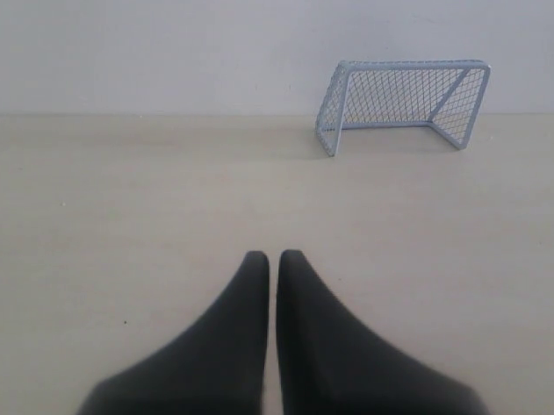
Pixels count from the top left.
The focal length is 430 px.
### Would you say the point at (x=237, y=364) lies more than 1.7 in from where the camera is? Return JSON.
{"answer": true}

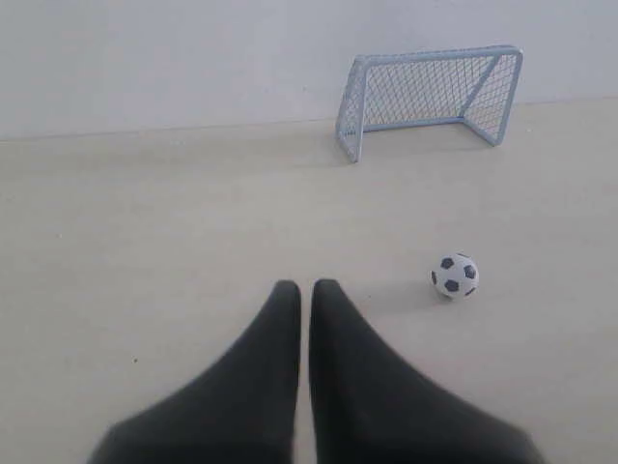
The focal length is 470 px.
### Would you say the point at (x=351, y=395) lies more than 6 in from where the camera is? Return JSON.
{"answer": false}

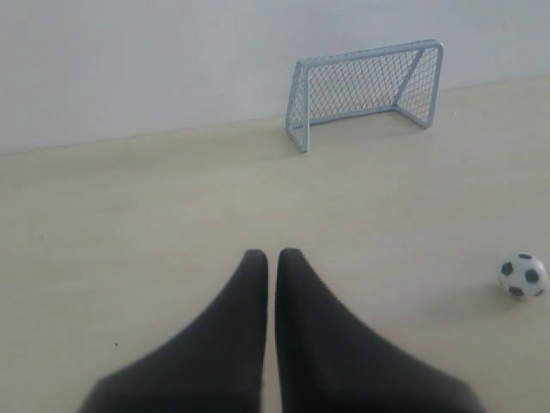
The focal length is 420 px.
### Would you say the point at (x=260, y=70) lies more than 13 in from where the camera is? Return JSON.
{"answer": true}

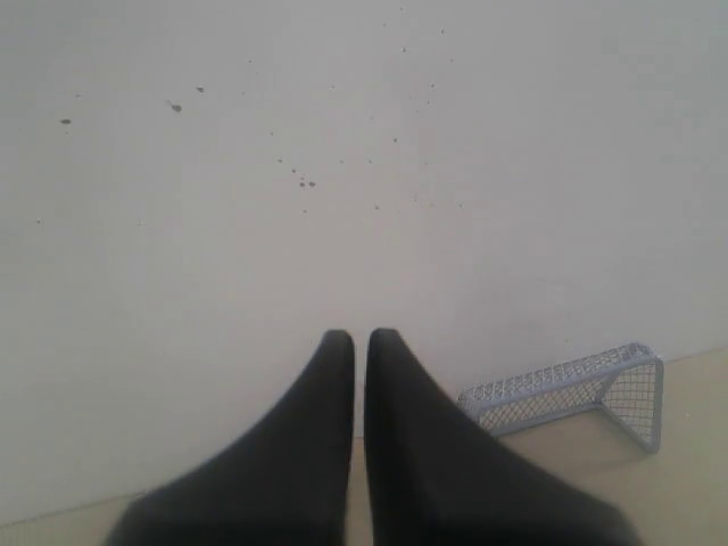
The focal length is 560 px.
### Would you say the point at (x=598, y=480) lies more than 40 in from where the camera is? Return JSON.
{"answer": false}

